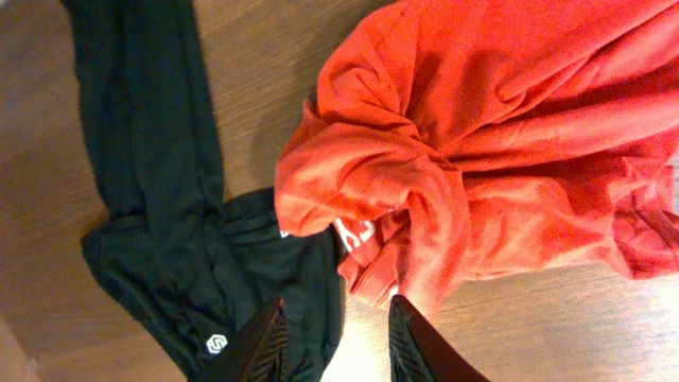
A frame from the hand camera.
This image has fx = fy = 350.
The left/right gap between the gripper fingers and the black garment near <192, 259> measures 0.161 m left.
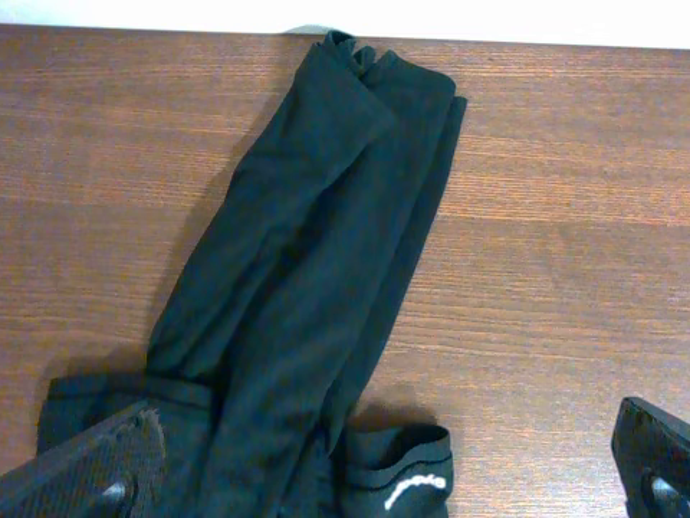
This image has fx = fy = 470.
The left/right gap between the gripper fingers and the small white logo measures 0.030 m right.
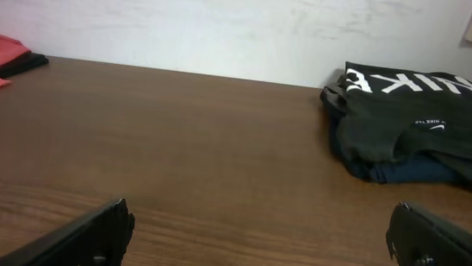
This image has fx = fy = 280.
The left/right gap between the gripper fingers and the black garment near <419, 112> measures 0.222 m right.
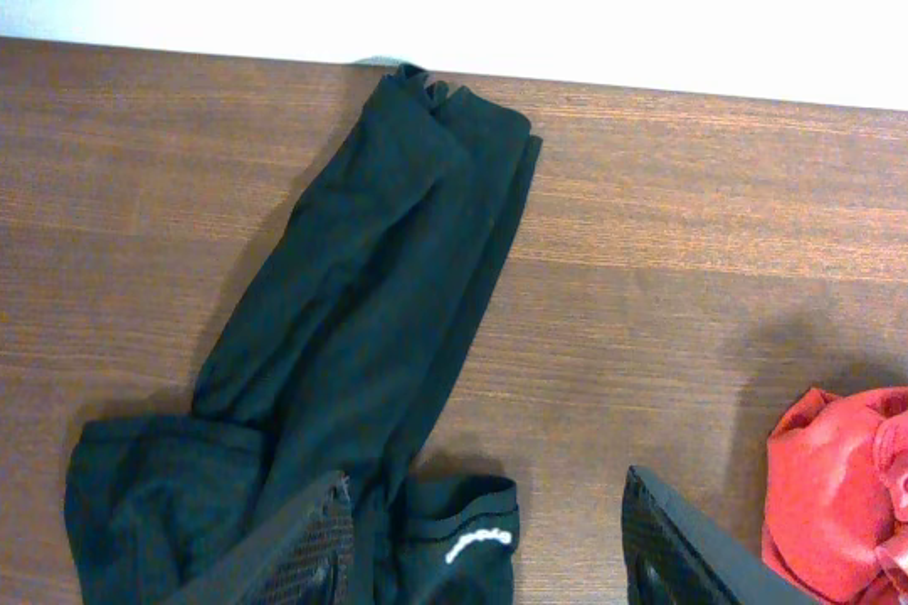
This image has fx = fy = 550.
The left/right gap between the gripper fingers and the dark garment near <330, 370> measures 0.106 m left.
